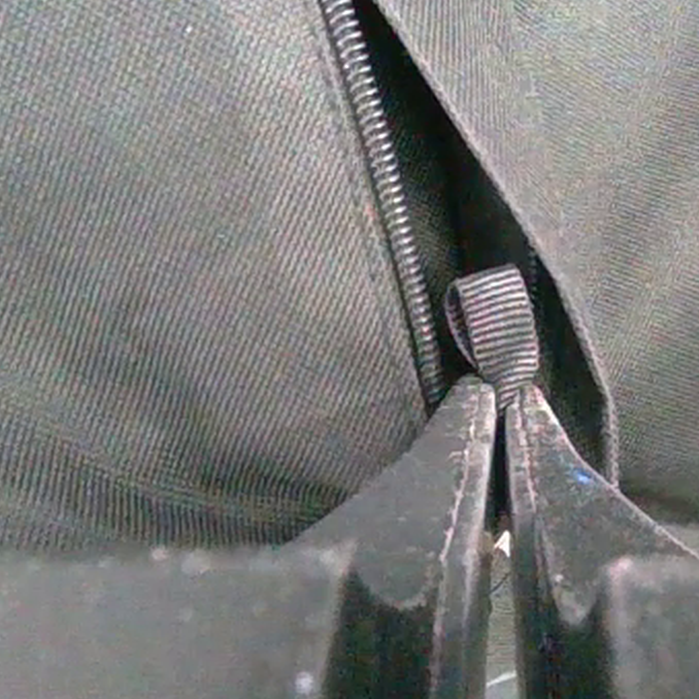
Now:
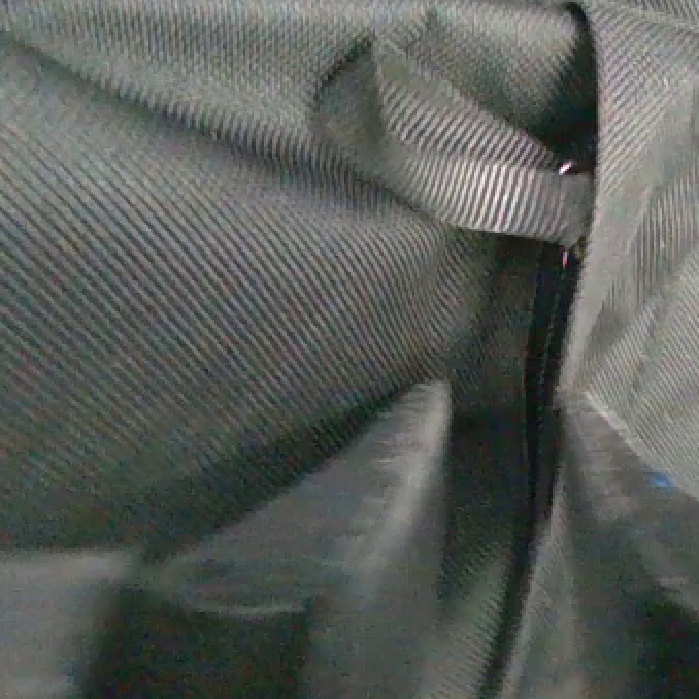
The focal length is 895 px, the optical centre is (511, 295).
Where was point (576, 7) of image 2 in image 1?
out of view
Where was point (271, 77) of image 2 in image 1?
out of view
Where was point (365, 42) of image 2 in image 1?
out of view
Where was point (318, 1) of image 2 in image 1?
out of view
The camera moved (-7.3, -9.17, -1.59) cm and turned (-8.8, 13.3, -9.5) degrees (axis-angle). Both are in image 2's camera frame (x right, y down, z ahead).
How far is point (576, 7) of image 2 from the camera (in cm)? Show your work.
In image 1: out of view, so can't triangulate
Depth ≈ 14.0 cm
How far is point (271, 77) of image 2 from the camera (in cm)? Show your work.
In image 1: out of view, so can't triangulate
Depth ≈ 11.8 cm
